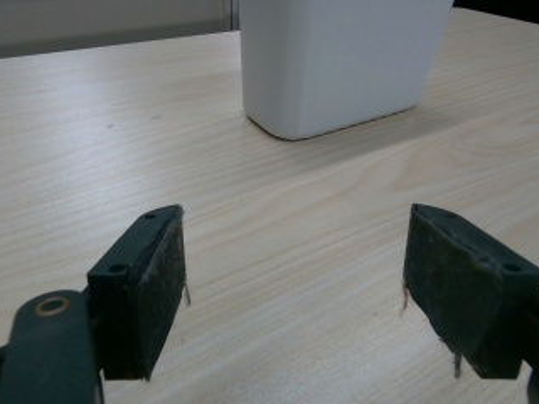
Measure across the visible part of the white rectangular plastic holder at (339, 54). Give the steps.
Actual span ≈ 14.1 cm
Edge pixels: (243, 69), (428, 69)
Apparent span = 428 − 243 = 185 px
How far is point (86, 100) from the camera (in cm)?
29.7
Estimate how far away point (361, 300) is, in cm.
15.1
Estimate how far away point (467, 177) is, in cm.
22.6
